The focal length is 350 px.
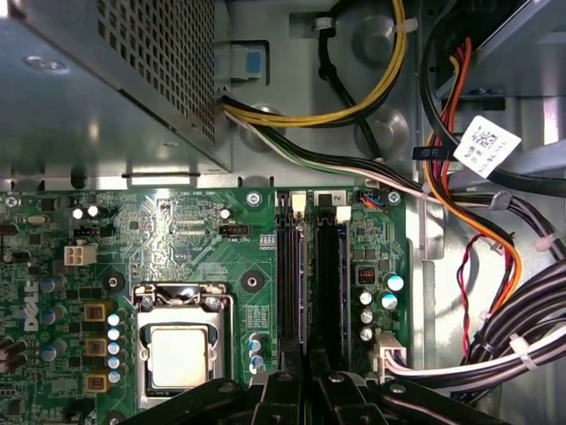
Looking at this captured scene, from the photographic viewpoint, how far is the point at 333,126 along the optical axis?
0.16m

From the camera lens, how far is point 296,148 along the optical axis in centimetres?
17.9

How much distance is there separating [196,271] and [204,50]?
0.11m

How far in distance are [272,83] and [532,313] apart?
0.16m

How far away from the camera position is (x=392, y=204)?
0.592 ft

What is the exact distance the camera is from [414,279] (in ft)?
0.61

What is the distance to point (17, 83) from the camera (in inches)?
2.58

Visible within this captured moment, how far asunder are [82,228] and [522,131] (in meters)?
0.24

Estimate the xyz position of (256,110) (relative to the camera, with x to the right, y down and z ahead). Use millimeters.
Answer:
(-12, -51, 168)

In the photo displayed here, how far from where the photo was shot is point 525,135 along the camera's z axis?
0.18 m

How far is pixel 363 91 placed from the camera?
0.629ft

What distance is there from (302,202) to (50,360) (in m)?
0.16

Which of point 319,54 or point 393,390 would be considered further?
point 319,54

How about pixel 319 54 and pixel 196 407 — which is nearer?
pixel 196 407

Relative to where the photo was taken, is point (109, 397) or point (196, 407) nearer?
point (196, 407)

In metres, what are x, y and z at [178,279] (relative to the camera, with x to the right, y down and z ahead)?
(-0.054, 0.033, 0.185)

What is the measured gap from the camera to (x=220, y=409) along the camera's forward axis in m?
0.09

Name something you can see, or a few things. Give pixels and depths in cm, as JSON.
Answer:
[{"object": "processor socket", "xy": [181, 350], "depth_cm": 17.8}, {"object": "power supply", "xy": [106, 80], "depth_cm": 6.6}]
